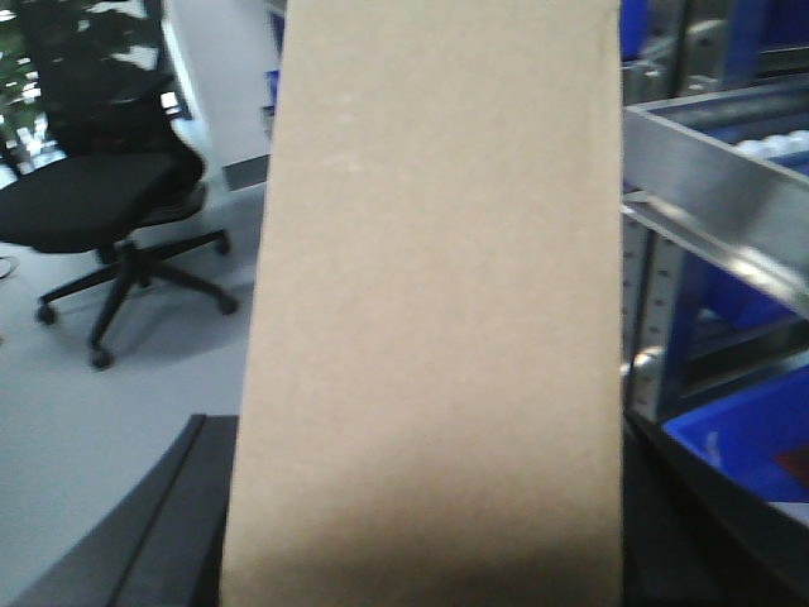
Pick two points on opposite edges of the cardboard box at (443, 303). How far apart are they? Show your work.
Actual size ≈ 4.6 cm
Edge pixels: (254, 303), (620, 303)
Size in the image = 620 - 254 = 366 px
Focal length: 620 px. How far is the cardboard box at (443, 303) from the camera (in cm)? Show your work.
Distance from the camera = focal length * actual size / size in the image = 620 * 4.6 / 366 = 7.8 cm
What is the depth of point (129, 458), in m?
1.524
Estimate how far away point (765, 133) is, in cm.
65.8
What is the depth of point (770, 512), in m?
0.072
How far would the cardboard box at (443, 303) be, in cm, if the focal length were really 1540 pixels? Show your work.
Distance from the camera = focal length * actual size / size in the image = 1540 * 4.6 / 366 = 19.4 cm
